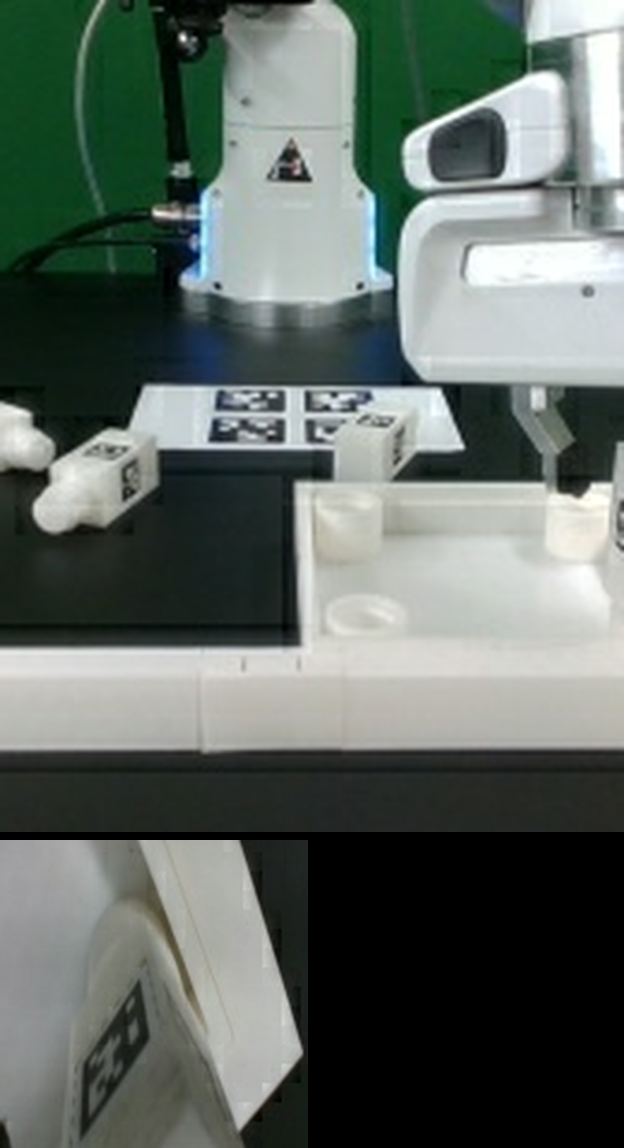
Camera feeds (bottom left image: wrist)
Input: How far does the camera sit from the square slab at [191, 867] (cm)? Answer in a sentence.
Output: The square slab at [191, 867] sits 12.4 centimetres from the camera.
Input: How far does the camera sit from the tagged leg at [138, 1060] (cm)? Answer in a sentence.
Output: The tagged leg at [138, 1060] sits 8.1 centimetres from the camera.
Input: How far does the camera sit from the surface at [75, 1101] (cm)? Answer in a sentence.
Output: The surface at [75, 1101] sits 9.6 centimetres from the camera.
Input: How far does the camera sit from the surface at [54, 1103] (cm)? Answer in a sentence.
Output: The surface at [54, 1103] sits 16.1 centimetres from the camera.
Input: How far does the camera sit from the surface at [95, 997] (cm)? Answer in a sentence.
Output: The surface at [95, 997] sits 12.1 centimetres from the camera.
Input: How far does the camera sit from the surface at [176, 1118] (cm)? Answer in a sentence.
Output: The surface at [176, 1118] sits 6.2 centimetres from the camera.
